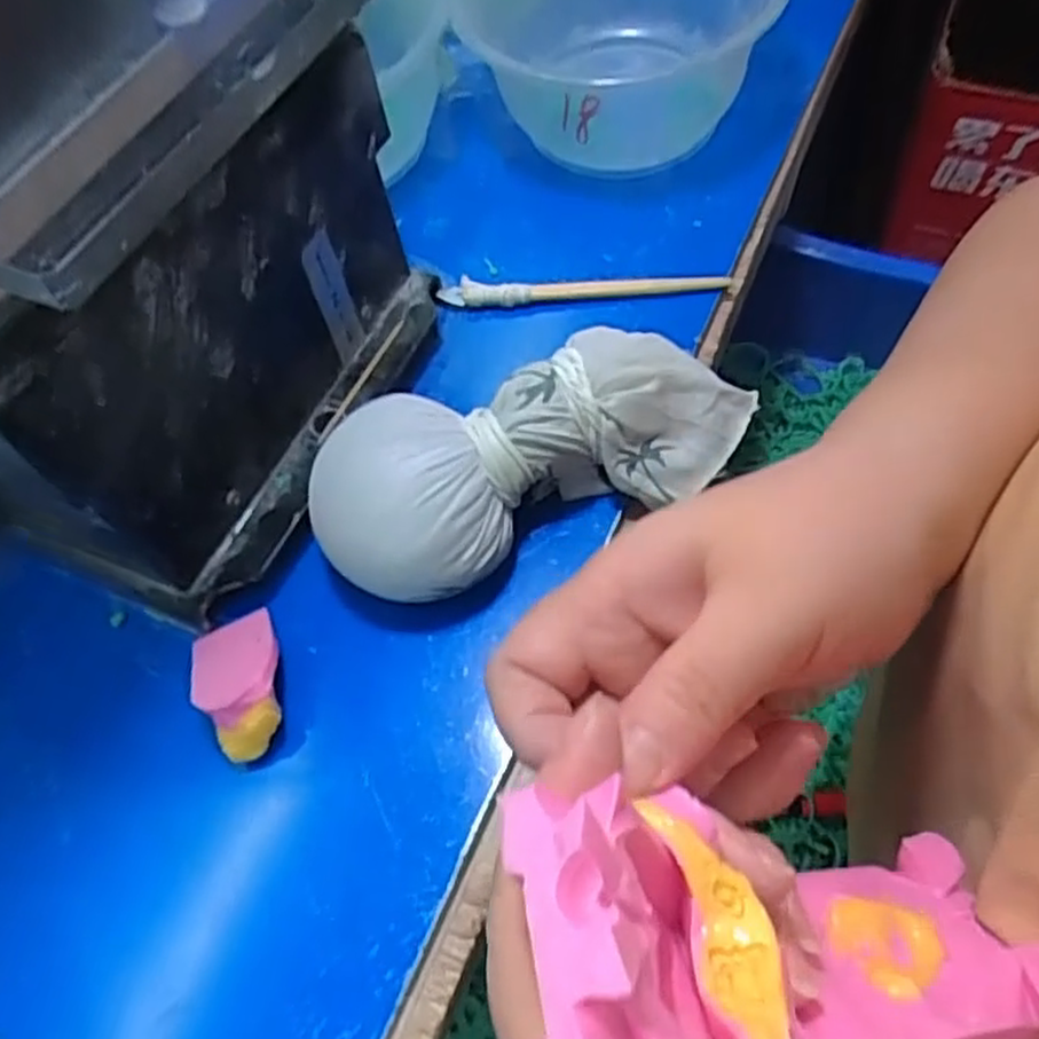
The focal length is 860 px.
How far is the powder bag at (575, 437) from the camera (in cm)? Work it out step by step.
Edges: (336, 571), (753, 392)
Real size ~ 14.7 cm
Size in pixels = sqrt((753 - 336)**2 + (571 - 392)**2) = 454 px
Distance = focal length * real size / size in pixels = 860 * 14.7 / 454 = 27.8 cm
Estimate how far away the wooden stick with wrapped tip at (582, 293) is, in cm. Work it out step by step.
Edges: (436, 291), (727, 291)
Real size ~ 11.6 cm
Size in pixels = 727 - 436 = 291 px
Distance = focal length * real size / size in pixels = 860 * 11.6 / 291 = 34.3 cm
